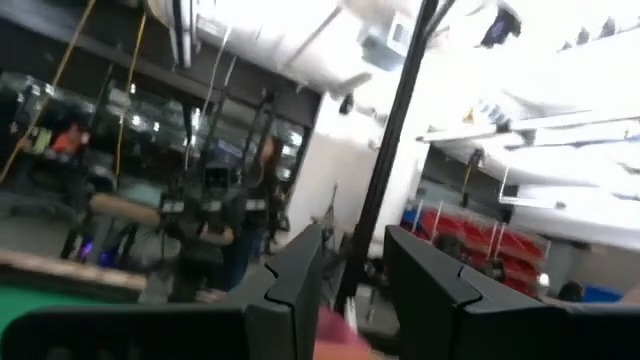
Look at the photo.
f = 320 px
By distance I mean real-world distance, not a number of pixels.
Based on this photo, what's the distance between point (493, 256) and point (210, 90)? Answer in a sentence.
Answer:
Measured point to point, point (493, 256) and point (210, 90) are 4.94 meters apart.
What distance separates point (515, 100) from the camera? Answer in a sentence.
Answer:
From the viewpoint of this photo, point (515, 100) is 3.43 meters away.
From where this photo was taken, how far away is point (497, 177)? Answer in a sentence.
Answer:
Point (497, 177) appears at a camera distance of 5.29 meters.
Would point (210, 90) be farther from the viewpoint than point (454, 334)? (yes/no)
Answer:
Yes
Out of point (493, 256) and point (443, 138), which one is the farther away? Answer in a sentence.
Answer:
Of point (493, 256) and point (443, 138), the one sitting further away is point (493, 256).
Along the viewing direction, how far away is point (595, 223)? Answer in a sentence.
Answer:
Along the camera's viewing axis, point (595, 223) is 4.47 meters out.
